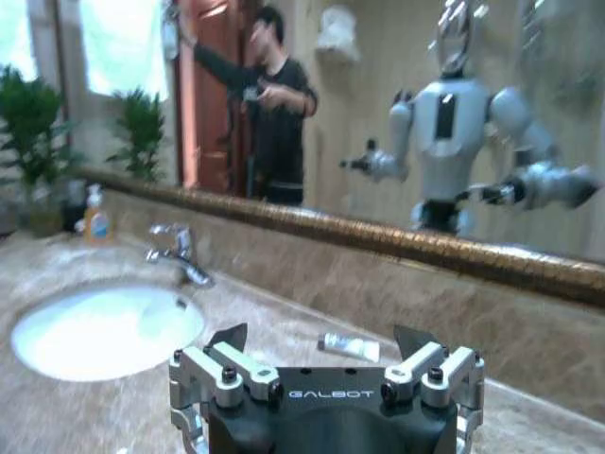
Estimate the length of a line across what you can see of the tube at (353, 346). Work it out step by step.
Actual span ≈ 11.9 cm
Endpoints: (318, 340), (379, 352)
Span in pixels = √((379 − 318)² + (352 − 340)²) = 62 px
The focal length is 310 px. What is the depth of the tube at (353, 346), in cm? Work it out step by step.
Depth = focal length × actual span ÷ span in pixels = 310 × 11.9 ÷ 62 = 59.5 cm
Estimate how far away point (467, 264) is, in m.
0.526
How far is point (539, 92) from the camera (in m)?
2.058
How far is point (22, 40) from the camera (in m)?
1.291
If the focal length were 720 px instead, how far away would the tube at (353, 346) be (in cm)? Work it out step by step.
Depth = focal length × actual span ÷ span in pixels = 720 × 11.9 ÷ 62 = 138.2 cm
